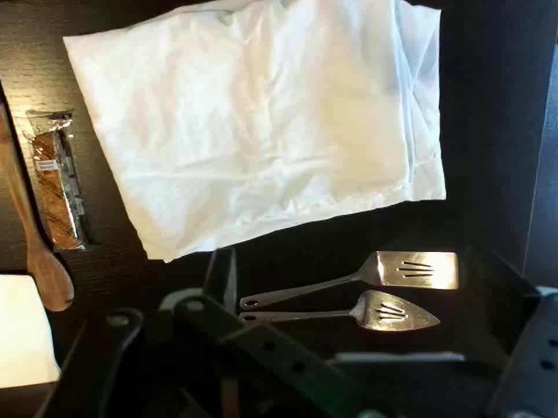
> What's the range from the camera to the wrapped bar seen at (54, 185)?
Estimated at 0.454 m.
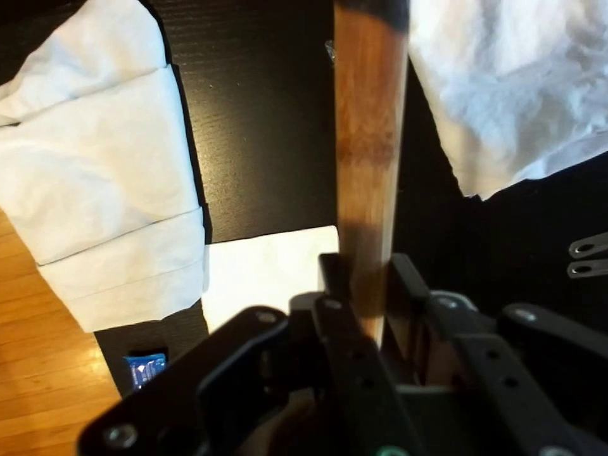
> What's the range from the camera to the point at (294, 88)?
Estimated at 0.466 m.
